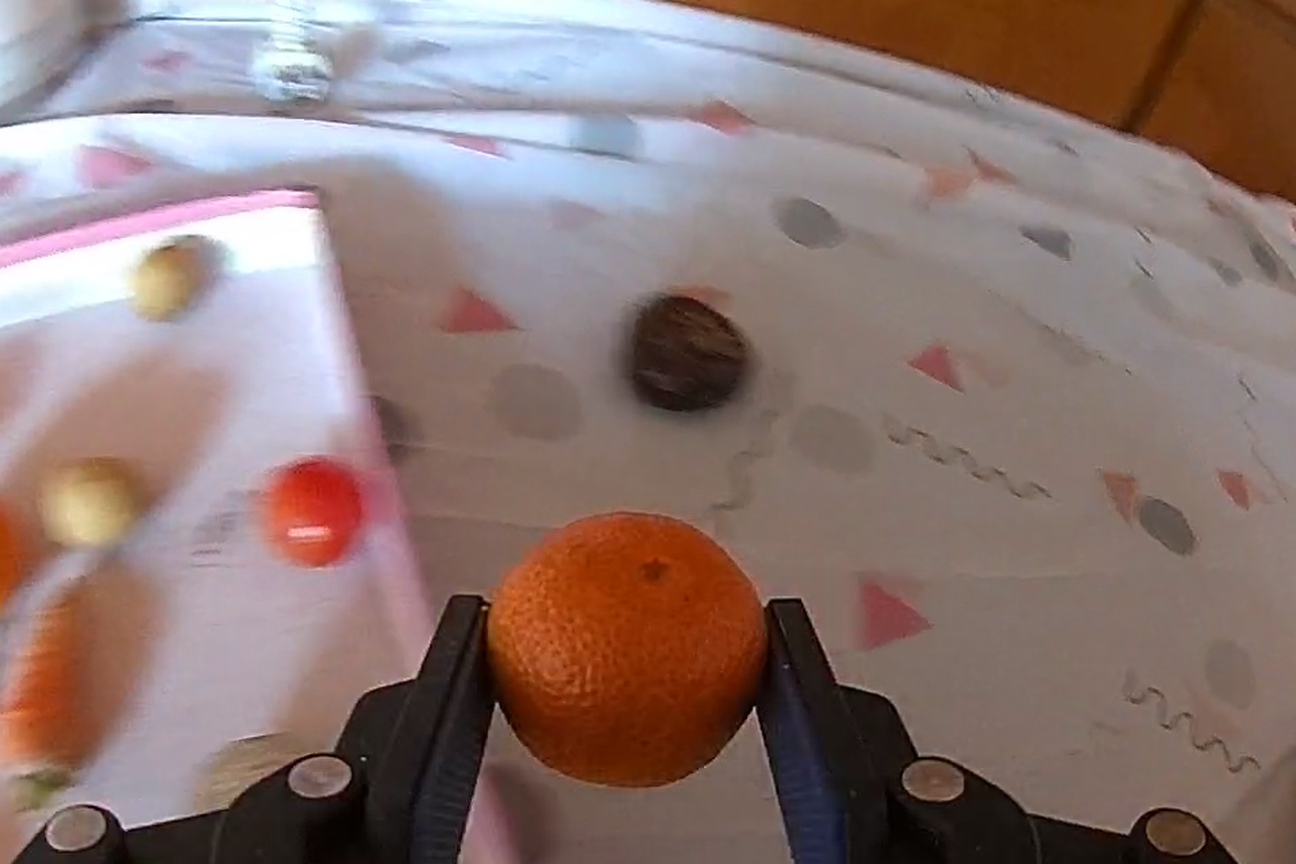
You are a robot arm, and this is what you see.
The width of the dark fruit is 4.4 cm.
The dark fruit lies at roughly 26.5 cm from the camera.
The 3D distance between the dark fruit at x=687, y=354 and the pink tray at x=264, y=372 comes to 13.5 cm.
